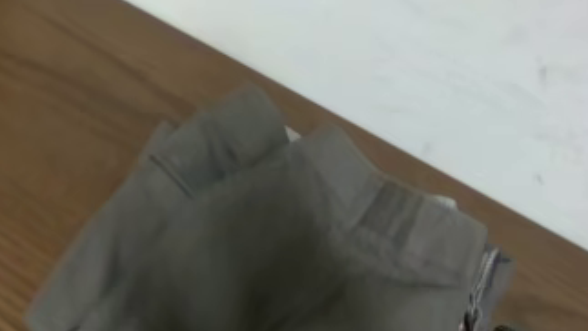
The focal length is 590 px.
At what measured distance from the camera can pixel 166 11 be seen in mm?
585

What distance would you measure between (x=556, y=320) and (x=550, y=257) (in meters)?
0.062

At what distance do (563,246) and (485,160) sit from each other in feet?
0.336

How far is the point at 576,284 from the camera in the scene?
0.542 meters

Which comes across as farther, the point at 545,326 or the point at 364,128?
the point at 364,128

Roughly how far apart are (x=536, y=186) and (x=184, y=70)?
1.083 ft

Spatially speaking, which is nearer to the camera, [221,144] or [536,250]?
[221,144]

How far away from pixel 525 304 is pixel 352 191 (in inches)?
7.14

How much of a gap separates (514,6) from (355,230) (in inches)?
7.88

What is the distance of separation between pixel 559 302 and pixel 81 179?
0.402 m

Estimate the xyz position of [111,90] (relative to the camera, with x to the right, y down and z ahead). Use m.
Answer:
(-0.165, -0.068, 0.515)

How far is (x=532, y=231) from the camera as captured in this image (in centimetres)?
56.4

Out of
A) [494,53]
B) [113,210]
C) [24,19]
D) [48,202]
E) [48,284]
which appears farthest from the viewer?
[24,19]

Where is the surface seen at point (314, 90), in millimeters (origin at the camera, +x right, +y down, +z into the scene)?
(16, -73, 576)

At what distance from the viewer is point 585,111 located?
48.7 cm

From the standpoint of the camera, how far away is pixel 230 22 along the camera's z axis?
1.846 ft

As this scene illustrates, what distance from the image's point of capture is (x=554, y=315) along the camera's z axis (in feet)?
1.685

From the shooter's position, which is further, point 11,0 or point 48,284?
point 11,0

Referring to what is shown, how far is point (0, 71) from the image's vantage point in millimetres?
488

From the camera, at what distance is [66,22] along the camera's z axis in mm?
549

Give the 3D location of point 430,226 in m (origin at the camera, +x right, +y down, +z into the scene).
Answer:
(0.086, 0.039, 0.405)

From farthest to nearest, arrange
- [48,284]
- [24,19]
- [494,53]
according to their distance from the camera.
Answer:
[24,19] → [494,53] → [48,284]

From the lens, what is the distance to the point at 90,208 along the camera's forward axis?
43.6 centimetres
